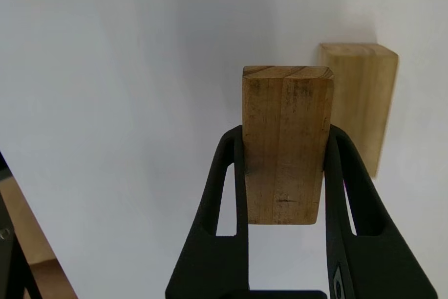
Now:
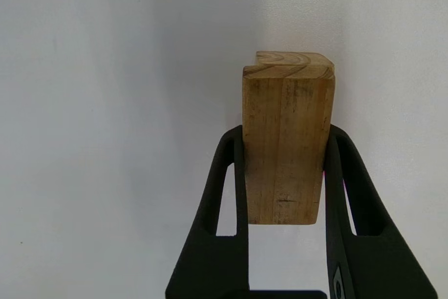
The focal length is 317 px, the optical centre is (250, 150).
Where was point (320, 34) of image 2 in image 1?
[375, 26]
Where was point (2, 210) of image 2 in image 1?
[80, 189]
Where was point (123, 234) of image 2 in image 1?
[184, 211]
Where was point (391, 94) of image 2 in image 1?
[440, 81]
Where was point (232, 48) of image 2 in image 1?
[292, 40]
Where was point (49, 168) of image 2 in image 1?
[122, 151]
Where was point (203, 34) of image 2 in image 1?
[266, 27]
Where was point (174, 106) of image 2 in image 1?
[236, 95]
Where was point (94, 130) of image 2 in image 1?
[163, 116]
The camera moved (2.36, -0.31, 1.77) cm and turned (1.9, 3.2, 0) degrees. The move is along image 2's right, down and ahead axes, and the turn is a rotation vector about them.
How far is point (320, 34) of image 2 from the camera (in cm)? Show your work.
Match in image 1: (375, 26)
Lens distortion: small
With the camera's turn undone = (375, 26) rotated by (-1.9, -3.2, 0) degrees = (354, 40)
Shift in x = 354 − 320 = 34 px
Pixels from centre = 354 − 250 = 104 px
Depth = (focal length × move right − pixels from centre × move ahead) ÷ shift = (317 × 2.36 − 104 × 1.77) ÷ 34 = (748.12 − 184.08) ÷ 34 = 564.04 ÷ 34 = 16.6 cm
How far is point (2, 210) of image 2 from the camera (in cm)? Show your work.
Match in image 1: (80, 189)
Lens distortion: small
With the camera's turn undone = (80, 189) rotated by (-1.9, -3.2, 0) degrees = (56, 201)
Shift in x = 56 − 2 = 54 px
Pixels from centre = 56 − 250 = -194 px
Depth = (focal length × move right − pixels from centre × move ahead) ÷ shift = (317 × 2.36 − (-194) × 1.77) ÷ 54 = (748.12 − (-343.38)) ÷ 54 = 1091.5 ÷ 54 = 20.2 cm
